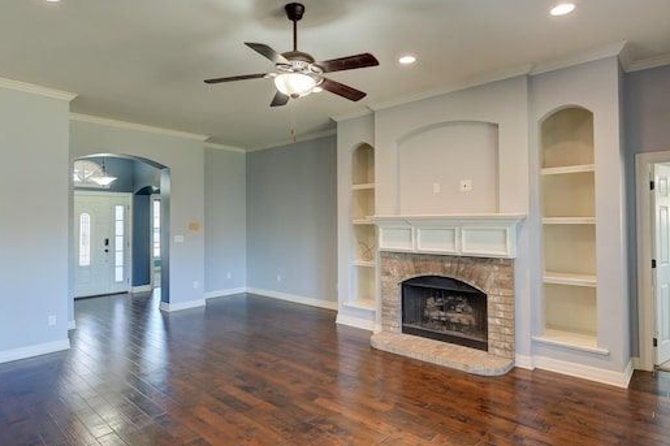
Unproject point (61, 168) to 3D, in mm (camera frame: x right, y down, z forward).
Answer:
(-3381, -679, 4734)

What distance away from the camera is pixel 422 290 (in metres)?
5.22

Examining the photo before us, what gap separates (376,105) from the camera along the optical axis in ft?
17.8

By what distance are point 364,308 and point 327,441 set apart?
9.82 feet

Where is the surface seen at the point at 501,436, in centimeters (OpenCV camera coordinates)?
(119, 152, 294)

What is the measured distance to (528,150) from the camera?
427 centimetres

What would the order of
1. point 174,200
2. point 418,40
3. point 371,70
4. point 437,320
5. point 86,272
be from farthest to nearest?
point 86,272 > point 174,200 > point 437,320 > point 371,70 > point 418,40

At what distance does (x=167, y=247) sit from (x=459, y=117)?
520 cm

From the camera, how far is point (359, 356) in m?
4.59

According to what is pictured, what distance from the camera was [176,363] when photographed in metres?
4.35

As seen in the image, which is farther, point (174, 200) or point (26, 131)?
point (174, 200)

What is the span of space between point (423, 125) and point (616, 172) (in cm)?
208

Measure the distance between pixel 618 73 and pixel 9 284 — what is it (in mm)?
6765

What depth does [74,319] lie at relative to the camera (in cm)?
627

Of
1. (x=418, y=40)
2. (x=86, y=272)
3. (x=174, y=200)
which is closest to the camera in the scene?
(x=418, y=40)

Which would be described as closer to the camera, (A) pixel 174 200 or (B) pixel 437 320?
(B) pixel 437 320

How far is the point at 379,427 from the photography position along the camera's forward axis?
304cm

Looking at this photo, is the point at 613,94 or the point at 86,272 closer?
the point at 613,94

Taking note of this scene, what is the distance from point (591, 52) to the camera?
12.6 ft

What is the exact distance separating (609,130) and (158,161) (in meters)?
6.26

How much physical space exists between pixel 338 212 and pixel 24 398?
168 inches

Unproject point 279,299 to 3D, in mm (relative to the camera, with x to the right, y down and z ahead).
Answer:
(-1129, 1521, 7910)

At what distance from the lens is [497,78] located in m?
4.38
